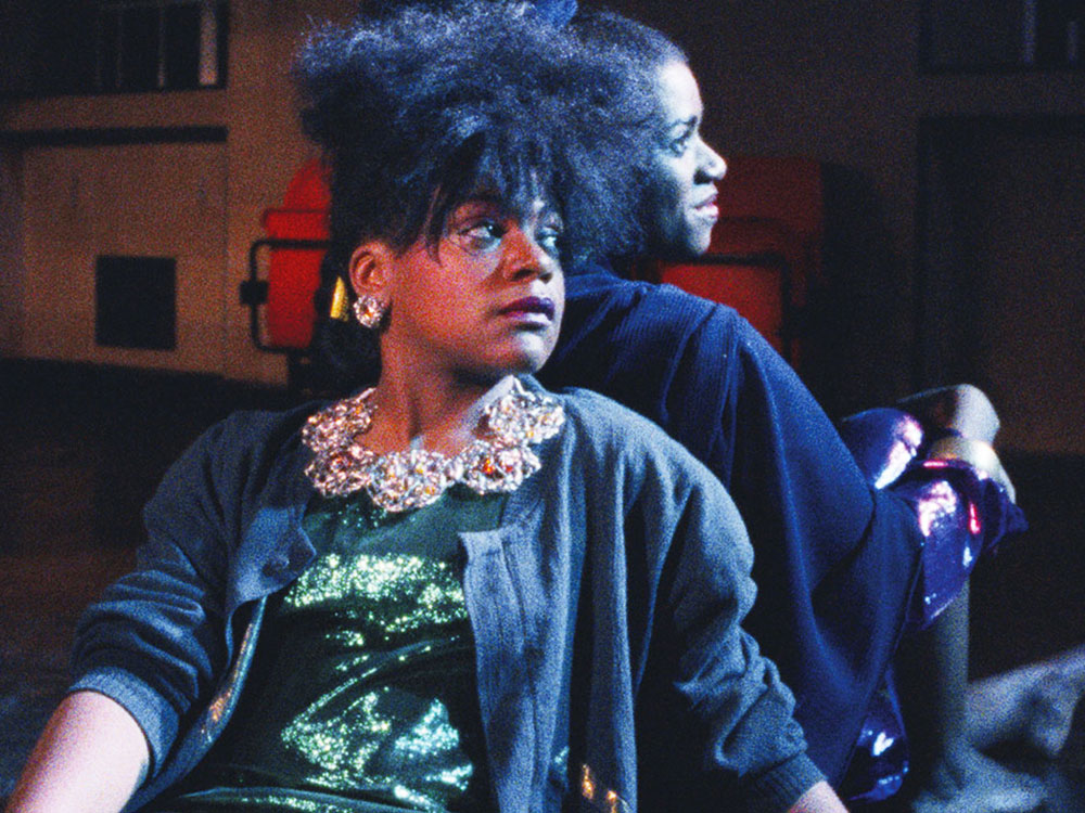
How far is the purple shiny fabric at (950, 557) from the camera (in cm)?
325.7
